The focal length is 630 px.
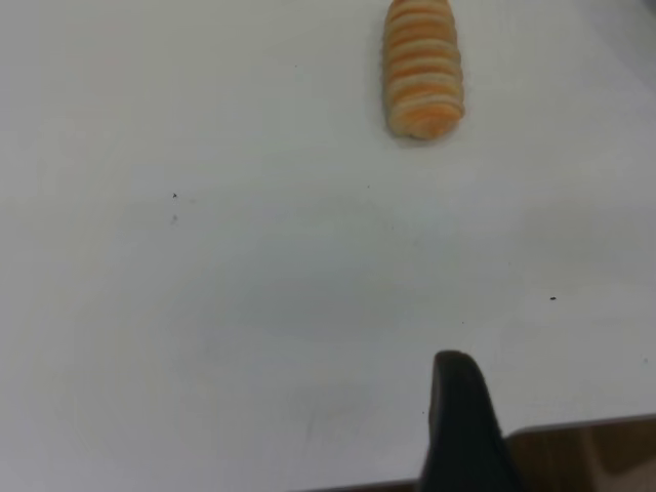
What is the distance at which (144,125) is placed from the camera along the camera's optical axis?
527 mm

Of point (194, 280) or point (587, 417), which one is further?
point (194, 280)

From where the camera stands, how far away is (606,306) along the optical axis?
45.9 cm

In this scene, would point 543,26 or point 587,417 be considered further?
point 543,26

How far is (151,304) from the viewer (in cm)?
45.7

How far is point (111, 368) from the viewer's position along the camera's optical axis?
43.6 cm

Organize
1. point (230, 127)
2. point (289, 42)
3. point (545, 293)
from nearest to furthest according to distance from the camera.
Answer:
point (545, 293) → point (230, 127) → point (289, 42)

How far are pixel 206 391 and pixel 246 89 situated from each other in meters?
0.263

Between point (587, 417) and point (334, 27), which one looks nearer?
point (587, 417)

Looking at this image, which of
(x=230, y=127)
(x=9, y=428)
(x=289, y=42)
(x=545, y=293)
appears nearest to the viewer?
(x=9, y=428)

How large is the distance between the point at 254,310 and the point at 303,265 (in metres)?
0.050

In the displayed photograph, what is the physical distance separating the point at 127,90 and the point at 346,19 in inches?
8.15

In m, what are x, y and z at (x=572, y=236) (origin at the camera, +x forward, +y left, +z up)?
(0.484, -0.182, 0.013)

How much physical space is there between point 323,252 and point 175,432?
164 mm

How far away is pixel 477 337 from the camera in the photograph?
1.466ft

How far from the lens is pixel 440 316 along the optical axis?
454 mm

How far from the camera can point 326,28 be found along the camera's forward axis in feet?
1.895

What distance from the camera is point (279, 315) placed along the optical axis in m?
0.453

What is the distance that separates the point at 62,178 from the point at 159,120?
9.1cm

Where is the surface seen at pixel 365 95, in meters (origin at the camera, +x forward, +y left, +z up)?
(0.544, -0.026, 0.137)

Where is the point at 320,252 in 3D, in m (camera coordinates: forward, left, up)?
(0.476, 0.011, 0.001)

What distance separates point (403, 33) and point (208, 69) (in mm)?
172

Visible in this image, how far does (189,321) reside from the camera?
45.1cm
